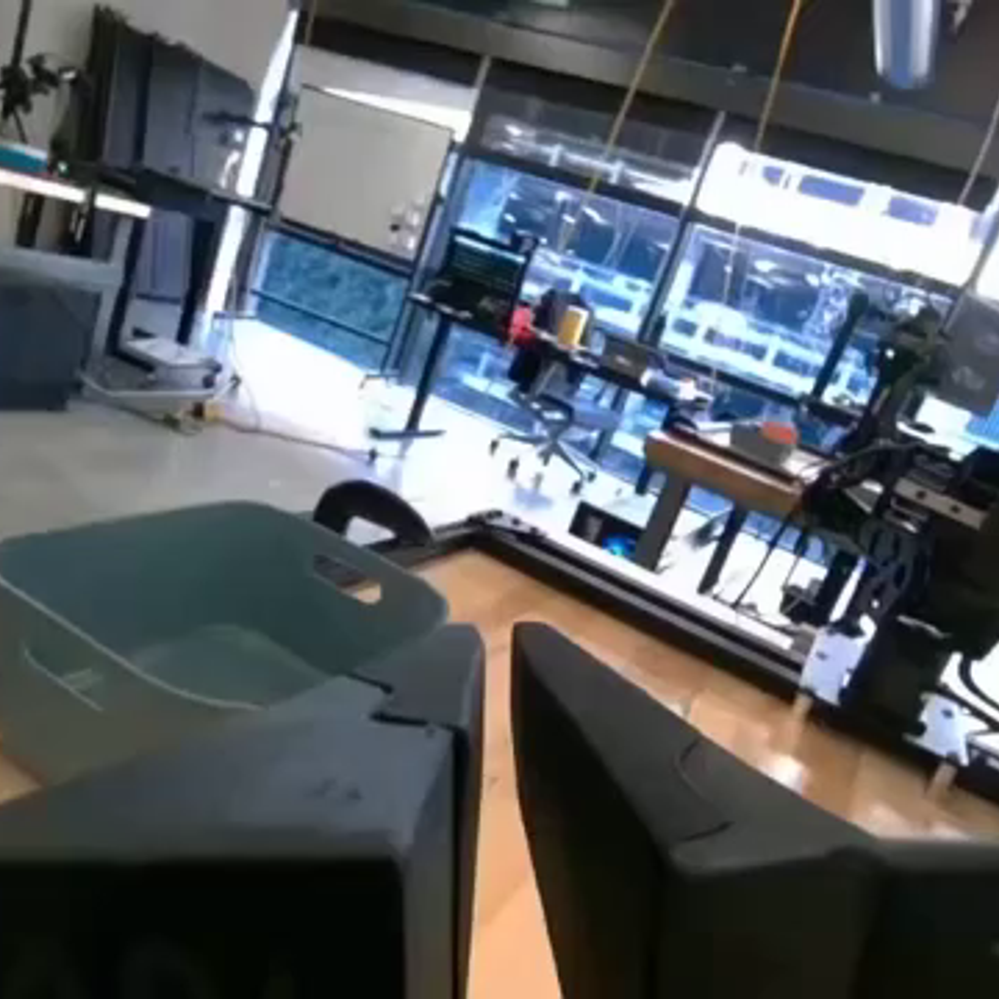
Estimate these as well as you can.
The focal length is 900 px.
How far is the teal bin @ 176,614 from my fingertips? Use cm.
about 40.5 centimeters

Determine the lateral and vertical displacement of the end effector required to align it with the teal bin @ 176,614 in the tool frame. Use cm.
left 13.9 centimeters, then down 16.5 centimeters

